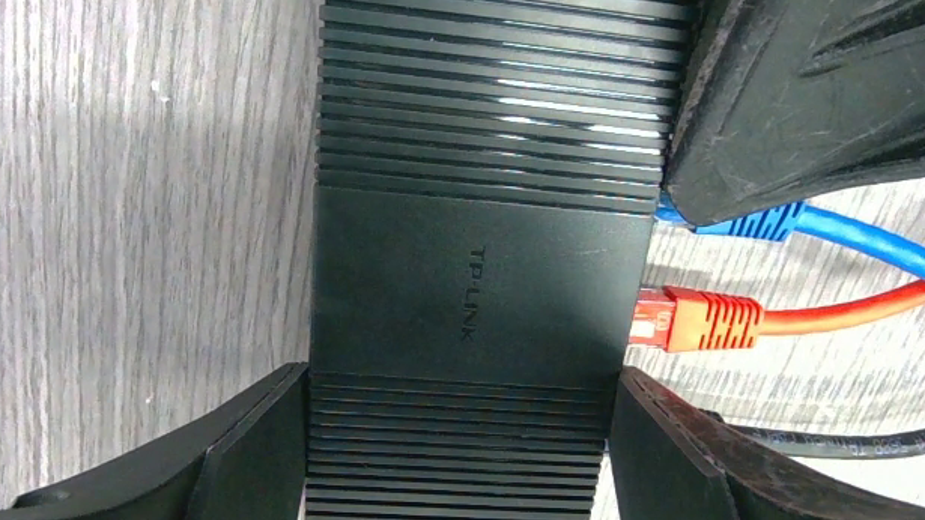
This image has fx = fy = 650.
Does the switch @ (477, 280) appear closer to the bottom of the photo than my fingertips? no
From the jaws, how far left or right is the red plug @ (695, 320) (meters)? 0.054 m right
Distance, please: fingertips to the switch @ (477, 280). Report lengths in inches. 1.2 in
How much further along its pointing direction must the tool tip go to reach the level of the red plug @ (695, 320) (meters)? 0.006 m
